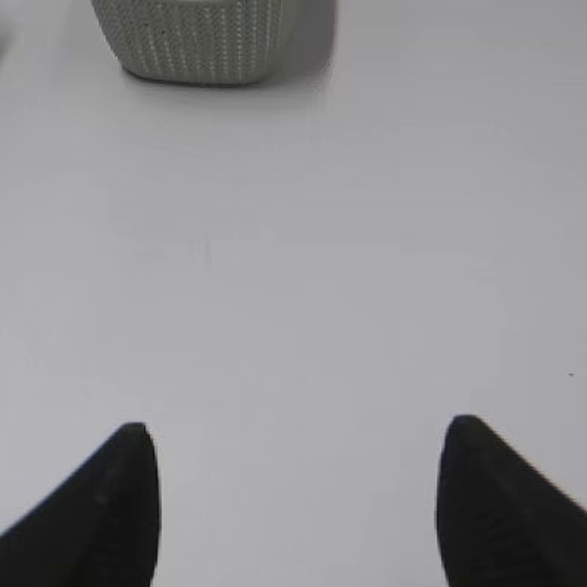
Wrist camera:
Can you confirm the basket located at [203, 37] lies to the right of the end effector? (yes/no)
No.
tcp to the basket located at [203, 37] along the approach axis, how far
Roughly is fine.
43 centimeters.
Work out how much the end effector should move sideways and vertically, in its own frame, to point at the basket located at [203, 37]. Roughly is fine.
6 centimeters to the left, then 5 centimeters up.
